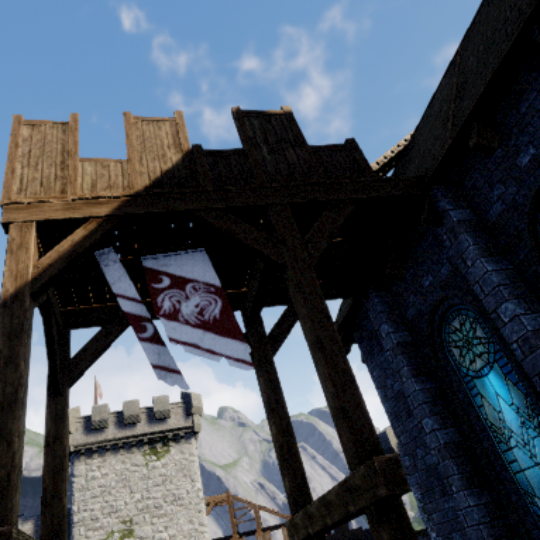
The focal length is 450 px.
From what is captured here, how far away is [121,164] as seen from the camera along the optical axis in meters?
7.15

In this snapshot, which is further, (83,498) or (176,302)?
(83,498)

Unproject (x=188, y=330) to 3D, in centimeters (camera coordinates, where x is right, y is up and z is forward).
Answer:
(-115, -81, 609)

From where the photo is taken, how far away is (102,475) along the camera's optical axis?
34.6 metres

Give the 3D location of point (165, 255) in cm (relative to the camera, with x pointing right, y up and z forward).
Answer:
(-180, 25, 744)

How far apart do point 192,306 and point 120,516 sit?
111 feet

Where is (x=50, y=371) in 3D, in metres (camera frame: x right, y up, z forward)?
(-3.82, -1.74, 7.43)

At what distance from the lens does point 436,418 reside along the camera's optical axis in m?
8.73

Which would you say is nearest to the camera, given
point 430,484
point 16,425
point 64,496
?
point 16,425

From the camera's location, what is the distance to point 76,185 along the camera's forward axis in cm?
663

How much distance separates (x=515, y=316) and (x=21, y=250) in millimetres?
6740

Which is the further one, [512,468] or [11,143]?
[512,468]

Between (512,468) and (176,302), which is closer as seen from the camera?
(176,302)

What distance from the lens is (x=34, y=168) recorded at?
6724 mm

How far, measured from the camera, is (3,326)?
5088 millimetres

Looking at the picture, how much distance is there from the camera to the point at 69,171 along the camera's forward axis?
22.2ft

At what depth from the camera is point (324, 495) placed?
5896mm

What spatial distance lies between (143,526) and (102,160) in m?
34.1

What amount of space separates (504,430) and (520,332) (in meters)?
2.11

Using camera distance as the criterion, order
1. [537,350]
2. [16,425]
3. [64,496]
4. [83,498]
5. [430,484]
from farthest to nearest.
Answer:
[83,498] > [430,484] > [64,496] > [537,350] > [16,425]

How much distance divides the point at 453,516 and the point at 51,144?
988 cm

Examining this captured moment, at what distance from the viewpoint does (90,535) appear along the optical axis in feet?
106

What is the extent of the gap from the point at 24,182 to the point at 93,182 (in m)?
1.04
